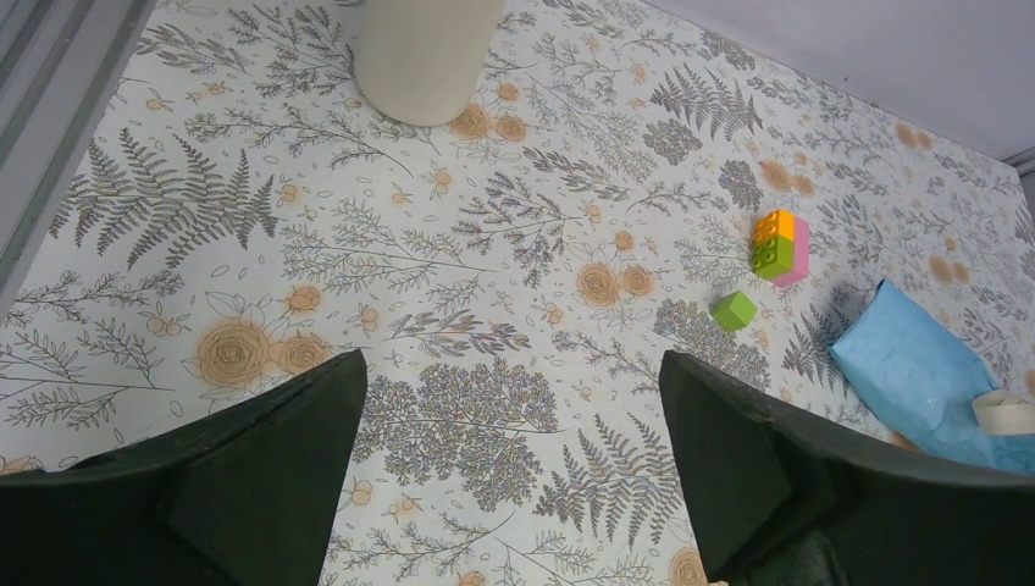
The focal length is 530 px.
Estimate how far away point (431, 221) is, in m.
0.411
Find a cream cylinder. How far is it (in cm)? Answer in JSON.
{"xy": [425, 37], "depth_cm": 34.6}
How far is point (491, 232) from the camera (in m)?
0.428
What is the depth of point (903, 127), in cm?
72.3
